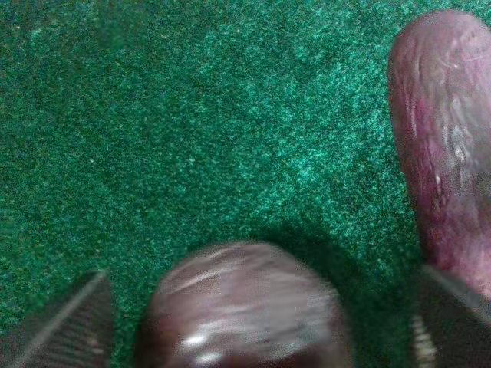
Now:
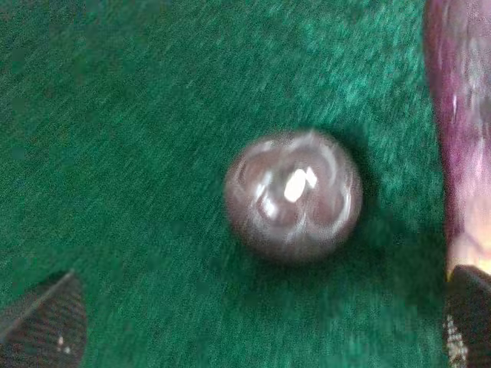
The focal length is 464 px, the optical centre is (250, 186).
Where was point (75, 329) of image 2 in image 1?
on the gripper
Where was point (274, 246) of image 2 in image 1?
out of view
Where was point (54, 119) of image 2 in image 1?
out of view
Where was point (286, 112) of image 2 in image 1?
[223, 192]
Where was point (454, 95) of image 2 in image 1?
[436, 170]
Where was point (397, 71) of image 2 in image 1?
[359, 141]
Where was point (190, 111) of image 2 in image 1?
[93, 193]
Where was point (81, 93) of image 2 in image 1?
out of view
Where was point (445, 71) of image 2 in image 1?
[421, 140]
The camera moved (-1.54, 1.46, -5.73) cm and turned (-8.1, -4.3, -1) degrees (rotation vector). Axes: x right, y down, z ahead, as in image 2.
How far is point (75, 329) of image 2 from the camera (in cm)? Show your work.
Same point in image 1: it moves with the camera, so can't triangulate
Depth ≈ 12.1 cm
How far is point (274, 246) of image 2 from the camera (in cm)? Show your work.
Same point in image 1: out of view, so can't triangulate
Depth ≈ 18.9 cm
